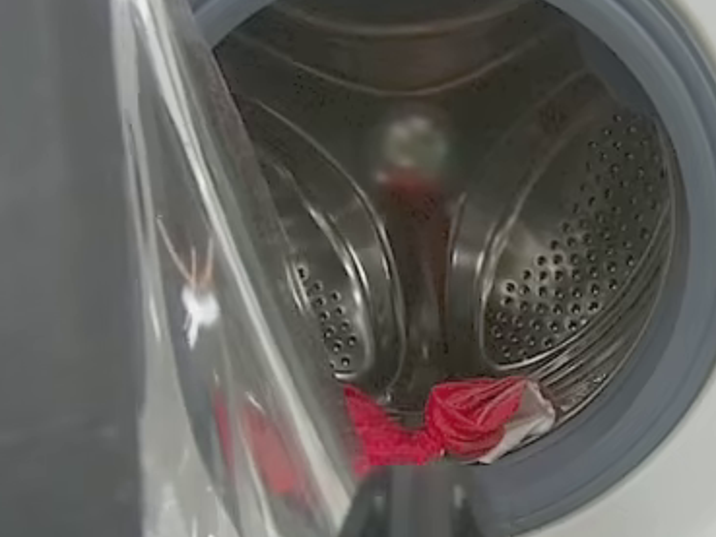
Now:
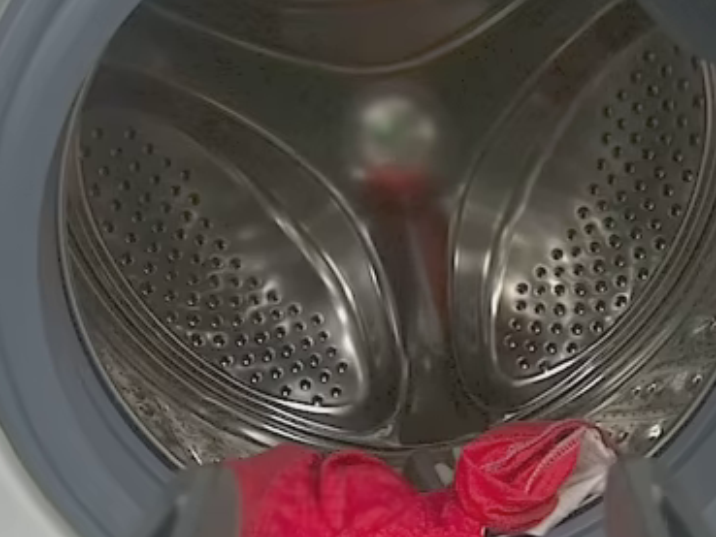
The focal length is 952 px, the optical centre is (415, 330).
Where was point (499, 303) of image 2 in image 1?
[489, 297]
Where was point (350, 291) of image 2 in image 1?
[365, 277]
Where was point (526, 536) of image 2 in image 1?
[477, 462]
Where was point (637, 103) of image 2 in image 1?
[616, 141]
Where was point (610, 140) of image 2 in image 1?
[591, 170]
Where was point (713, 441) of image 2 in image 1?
[619, 395]
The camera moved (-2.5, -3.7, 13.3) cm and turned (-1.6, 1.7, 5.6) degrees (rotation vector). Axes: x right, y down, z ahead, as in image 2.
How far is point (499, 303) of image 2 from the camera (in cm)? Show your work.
Match in image 1: (489, 297)
Lens distortion: small
With the camera's turn undone = (489, 297) rotated by (1.6, -1.7, -5.6) degrees = (456, 265)
Shift in x = 456 − 499 = -43 px
Pixels from centre = 456 − 415 = 41 px
Depth = (focal length × move right − pixels from centre × move ahead) / shift = (952 × (-2.5) − 41 × 13.3) / (-43) = (-2380 − 545.3) / (-43) = -2925.3 / (-43) = 68.0 cm
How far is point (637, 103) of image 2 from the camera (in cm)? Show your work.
Match in image 1: (616, 141)
Lens distortion: small
With the camera's turn undone = (616, 141) rotated by (1.6, -1.7, -5.6) degrees = (567, 97)
Shift in x = 567 − 637 = -70 px
Pixels from centre = 567 − 415 = 152 px
Depth = (focal length × move right − pixels from centre × move ahead) / shift = (952 × (-2.5) − 152 × 13.3) / (-70) = (-2380 − 2021.6) / (-70) = -4401.6 / (-70) = 62.9 cm
